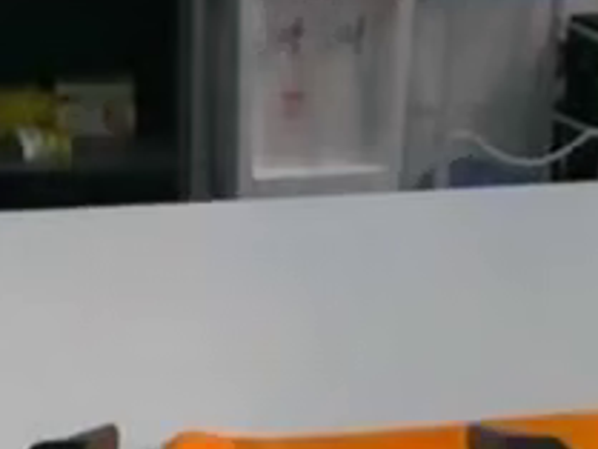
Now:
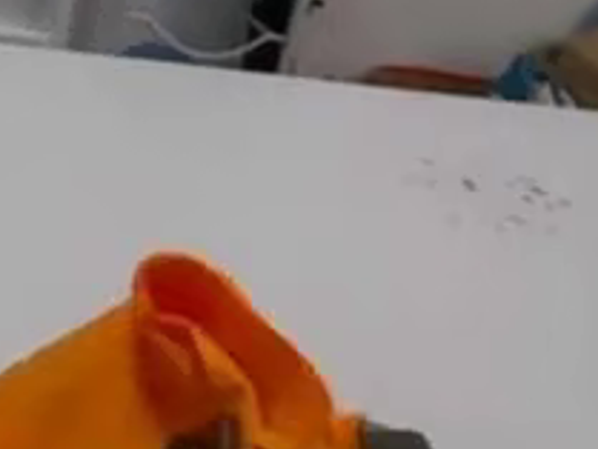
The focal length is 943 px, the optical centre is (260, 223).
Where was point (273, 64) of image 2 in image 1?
[594, 159]
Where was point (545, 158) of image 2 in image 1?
out of view
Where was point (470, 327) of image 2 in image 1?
out of view
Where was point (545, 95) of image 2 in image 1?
out of view
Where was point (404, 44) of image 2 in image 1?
out of view
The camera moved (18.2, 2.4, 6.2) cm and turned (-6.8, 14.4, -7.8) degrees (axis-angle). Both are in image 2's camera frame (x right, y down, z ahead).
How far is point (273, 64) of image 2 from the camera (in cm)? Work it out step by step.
Match in image 1: (594, 159)
Lens distortion: small
With the camera's turn undone = (594, 159) rotated by (6.8, -14.4, 7.8) degrees = (360, 80)
Disparity in x = 360 - 273 = 87 px
Pixels from centre = 360 - 260 = 100 px
Depth = (focal length * move right - pixels from centre * move ahead) / disparity = (943 * 18.2 - 100 * 6.2) / 87 = (17162.6 - 620) / 87 = 16542.6 / 87 = 190.1 cm
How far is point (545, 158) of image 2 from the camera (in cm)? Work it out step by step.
Match in image 1: out of view, so can't triangulate
Depth by eye: about 69.3 cm
